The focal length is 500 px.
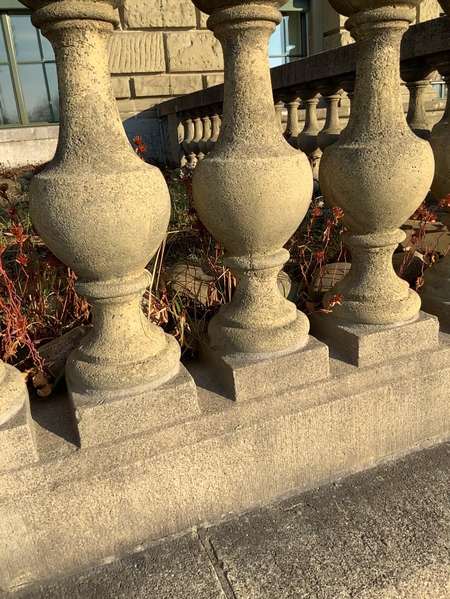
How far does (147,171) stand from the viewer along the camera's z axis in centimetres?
72

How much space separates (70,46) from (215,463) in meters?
0.66

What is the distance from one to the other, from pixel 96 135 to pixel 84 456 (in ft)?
1.54

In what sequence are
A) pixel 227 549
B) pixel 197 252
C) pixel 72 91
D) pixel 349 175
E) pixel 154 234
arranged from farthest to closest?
pixel 197 252 → pixel 349 175 → pixel 227 549 → pixel 154 234 → pixel 72 91

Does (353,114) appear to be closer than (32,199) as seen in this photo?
No

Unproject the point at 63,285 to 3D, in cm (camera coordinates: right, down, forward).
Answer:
(-29, -1, 90)

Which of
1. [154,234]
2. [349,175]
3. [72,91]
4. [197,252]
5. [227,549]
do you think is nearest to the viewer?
[72,91]

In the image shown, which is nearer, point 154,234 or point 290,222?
point 154,234

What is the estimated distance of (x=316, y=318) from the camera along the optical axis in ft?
3.34

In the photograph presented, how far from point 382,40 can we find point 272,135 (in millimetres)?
268

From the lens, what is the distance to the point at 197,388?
86cm

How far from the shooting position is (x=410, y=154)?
2.83ft

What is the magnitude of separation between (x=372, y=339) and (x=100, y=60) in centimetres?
66

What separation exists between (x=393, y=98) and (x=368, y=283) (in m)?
0.34

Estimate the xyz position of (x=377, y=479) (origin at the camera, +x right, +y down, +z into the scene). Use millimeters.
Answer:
(286, 349, 927)

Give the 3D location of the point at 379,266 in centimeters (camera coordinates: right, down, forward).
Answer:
(30, -5, 97)

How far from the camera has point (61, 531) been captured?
0.75 metres

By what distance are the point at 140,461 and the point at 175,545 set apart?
6.2 inches

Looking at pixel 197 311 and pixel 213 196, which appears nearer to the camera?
pixel 213 196

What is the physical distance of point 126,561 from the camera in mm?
781

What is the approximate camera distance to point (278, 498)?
2.94ft

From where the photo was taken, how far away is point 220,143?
2.59 ft

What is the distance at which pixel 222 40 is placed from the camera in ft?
2.48
